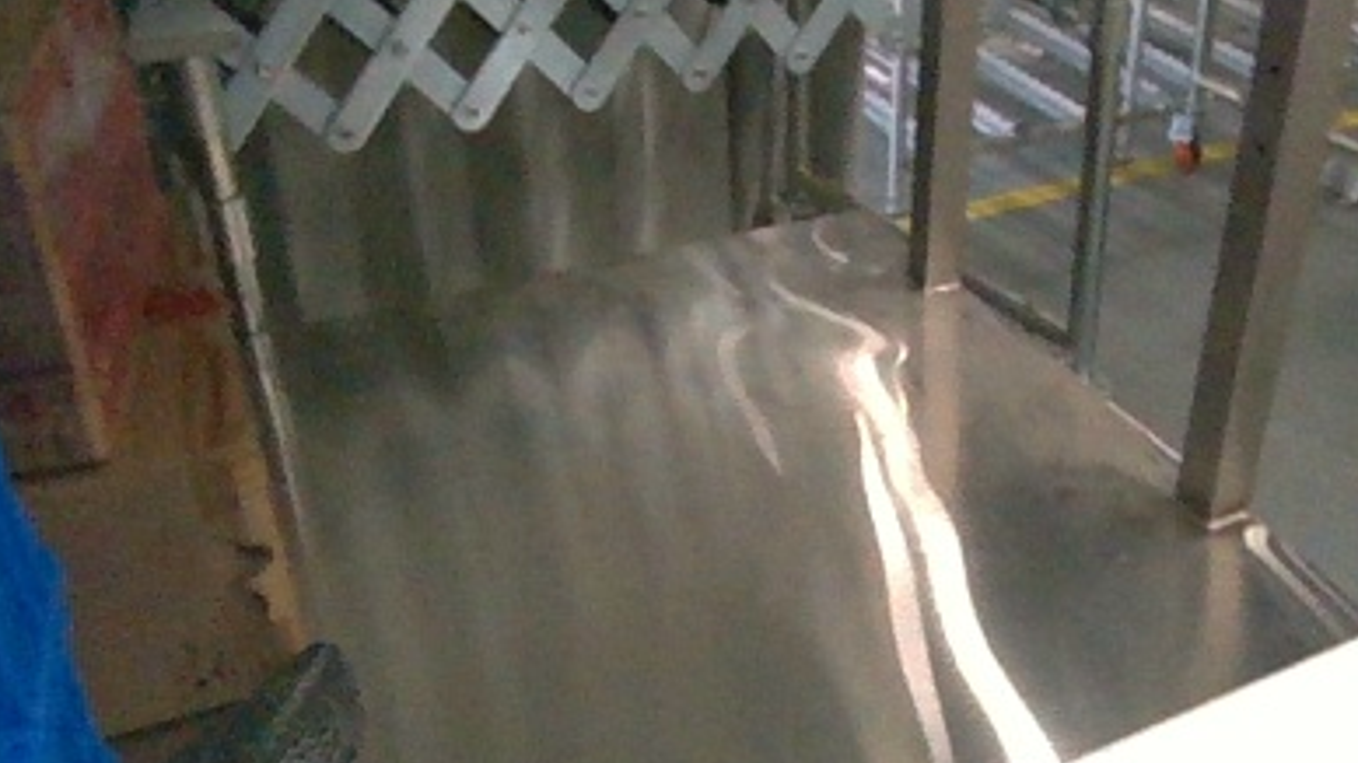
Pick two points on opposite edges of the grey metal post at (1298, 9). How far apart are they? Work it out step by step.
Real size ≈ 5.2 cm
Edges: (1264, 3), (1350, 19)
Apparent size = √((1350 − 1264)² + (19 − 3)²) = 87 px
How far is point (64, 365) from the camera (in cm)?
66.5
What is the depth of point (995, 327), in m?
1.25
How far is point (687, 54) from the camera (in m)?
1.27
